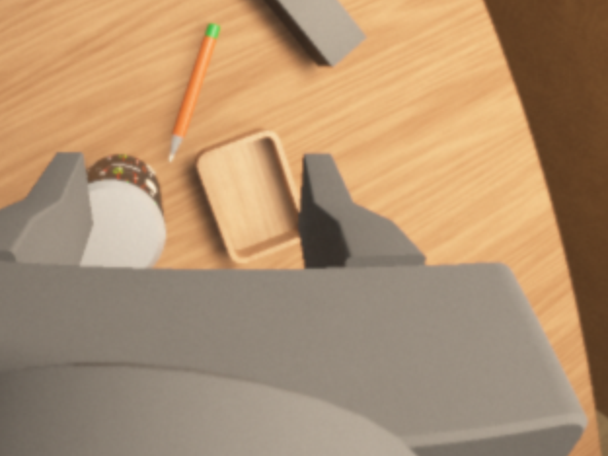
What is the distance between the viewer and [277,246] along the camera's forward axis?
46.8cm

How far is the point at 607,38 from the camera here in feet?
1.836

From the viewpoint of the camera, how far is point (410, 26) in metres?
0.478

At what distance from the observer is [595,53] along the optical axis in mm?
591

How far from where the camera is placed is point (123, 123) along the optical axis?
43.8 cm

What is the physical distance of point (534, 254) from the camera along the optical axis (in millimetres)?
571

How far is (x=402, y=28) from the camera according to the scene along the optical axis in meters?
0.476

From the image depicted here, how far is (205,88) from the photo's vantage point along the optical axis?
448 mm
